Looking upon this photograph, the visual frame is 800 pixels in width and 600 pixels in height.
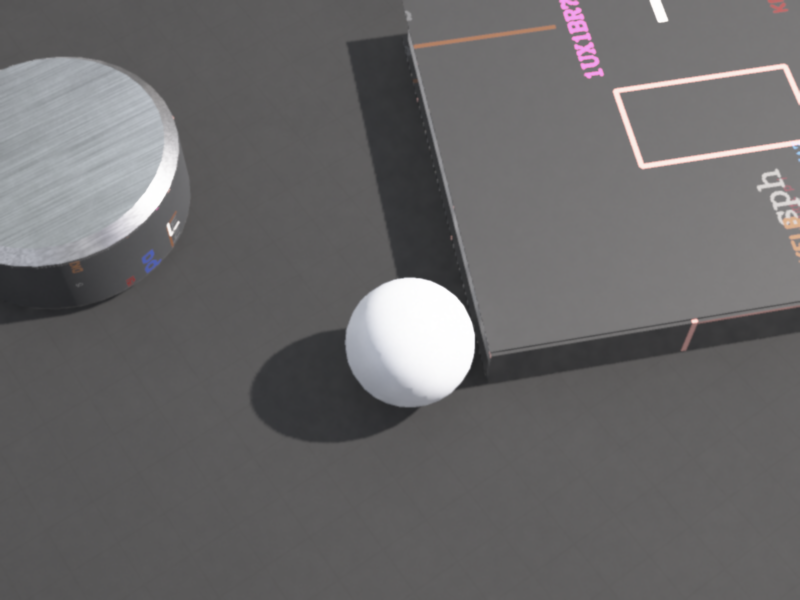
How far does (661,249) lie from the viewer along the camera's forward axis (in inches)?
15.90

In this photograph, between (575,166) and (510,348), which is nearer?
(510,348)

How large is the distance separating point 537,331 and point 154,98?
0.150m

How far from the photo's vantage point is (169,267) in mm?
424

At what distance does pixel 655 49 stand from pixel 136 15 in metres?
0.197

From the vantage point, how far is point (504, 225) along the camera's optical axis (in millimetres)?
409

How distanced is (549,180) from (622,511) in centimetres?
11.2

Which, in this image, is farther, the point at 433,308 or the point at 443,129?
the point at 443,129

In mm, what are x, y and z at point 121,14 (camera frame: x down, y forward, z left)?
(-110, 481, 107)

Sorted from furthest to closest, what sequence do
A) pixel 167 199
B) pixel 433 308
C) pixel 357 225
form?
pixel 357 225, pixel 167 199, pixel 433 308

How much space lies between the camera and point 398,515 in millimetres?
379

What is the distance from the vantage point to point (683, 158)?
422 millimetres

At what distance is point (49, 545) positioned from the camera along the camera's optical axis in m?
0.375

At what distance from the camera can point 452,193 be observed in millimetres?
415

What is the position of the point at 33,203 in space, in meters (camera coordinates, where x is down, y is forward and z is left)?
(-0.031, 0.395, 0.116)

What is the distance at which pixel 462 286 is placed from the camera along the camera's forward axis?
0.420 meters

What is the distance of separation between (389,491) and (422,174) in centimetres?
12.0
